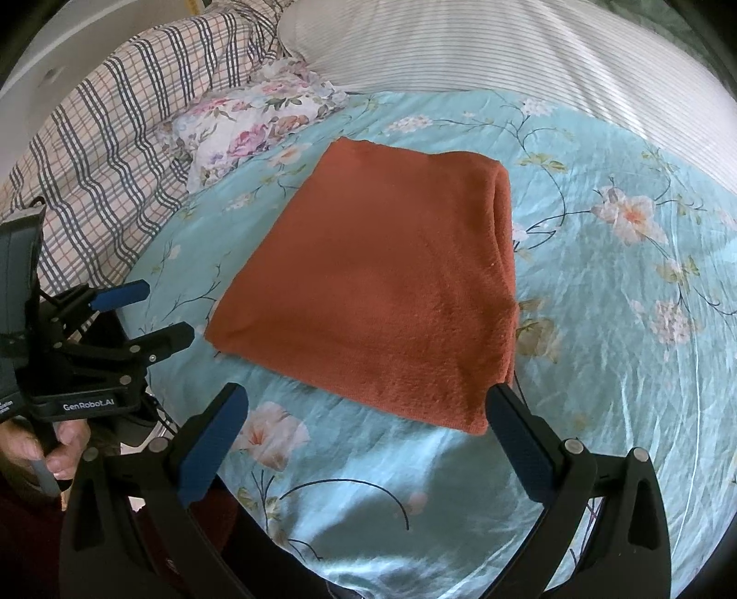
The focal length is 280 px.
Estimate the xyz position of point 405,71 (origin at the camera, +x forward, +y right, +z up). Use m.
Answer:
(0.464, 0.090, 0.509)

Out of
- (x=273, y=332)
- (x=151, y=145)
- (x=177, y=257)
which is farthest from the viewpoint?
(x=151, y=145)

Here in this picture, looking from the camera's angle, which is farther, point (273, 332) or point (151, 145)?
point (151, 145)

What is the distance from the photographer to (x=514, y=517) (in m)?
0.105

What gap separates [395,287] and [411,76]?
1.860ft

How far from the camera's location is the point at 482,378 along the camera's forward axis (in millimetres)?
145

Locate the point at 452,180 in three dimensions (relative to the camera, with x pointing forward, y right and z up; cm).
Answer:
(25.8, 8.8, 12.3)

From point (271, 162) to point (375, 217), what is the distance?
1.238 ft

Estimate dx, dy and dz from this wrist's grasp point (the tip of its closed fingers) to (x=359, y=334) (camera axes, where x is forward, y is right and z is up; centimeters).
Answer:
(5.5, -0.4, 1.6)

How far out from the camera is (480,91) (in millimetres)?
408

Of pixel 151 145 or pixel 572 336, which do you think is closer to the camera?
pixel 572 336

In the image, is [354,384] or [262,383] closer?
[354,384]

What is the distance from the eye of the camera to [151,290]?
1.121 feet

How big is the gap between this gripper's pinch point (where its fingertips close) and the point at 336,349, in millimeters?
57

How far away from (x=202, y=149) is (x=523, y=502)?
2.483ft

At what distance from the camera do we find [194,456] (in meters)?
0.064

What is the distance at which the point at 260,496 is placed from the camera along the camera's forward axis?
16.2cm

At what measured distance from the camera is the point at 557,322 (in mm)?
177

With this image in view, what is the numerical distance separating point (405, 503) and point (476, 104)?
1.915 ft

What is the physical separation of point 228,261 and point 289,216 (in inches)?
4.64

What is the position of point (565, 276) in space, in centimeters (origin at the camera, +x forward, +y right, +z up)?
(20.1, 17.5, 2.3)

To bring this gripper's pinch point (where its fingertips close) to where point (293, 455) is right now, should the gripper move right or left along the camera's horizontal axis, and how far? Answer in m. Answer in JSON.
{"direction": "left", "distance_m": 0.050}

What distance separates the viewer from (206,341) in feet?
0.804

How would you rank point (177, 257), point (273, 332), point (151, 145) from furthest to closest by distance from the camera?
point (151, 145) → point (177, 257) → point (273, 332)

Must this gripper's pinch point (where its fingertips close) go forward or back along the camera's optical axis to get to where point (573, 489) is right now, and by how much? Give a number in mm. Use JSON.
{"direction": "back", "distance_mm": 84}

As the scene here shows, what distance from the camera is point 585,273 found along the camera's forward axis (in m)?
0.193

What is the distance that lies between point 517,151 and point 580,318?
0.899 ft
